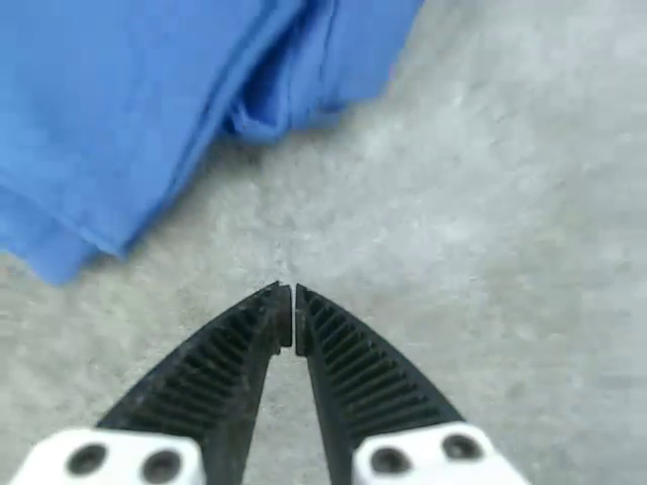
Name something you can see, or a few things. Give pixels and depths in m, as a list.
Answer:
- grey table (485, 202): 0.146 m
- blue shirt (153, 112): 0.127 m

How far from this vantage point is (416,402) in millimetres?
88

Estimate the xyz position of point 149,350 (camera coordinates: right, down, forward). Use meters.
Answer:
(-0.057, 0.038, 0.155)

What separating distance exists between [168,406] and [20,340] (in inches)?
3.72

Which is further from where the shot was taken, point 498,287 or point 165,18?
point 498,287

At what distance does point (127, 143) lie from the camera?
0.130m

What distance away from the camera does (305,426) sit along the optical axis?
16.8 centimetres

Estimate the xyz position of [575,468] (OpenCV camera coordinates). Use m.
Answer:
(0.103, 0.092, 0.183)

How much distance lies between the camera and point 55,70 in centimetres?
12.4

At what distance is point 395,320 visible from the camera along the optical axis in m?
0.157

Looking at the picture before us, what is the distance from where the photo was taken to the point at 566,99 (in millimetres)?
137

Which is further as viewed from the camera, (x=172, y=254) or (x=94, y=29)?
(x=172, y=254)

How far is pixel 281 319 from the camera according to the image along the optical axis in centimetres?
12.2

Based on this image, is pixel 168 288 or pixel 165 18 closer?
pixel 165 18

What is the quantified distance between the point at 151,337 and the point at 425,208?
0.099 meters

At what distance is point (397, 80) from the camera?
132mm

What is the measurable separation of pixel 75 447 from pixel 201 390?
24 mm

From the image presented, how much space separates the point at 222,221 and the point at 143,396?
0.065 meters
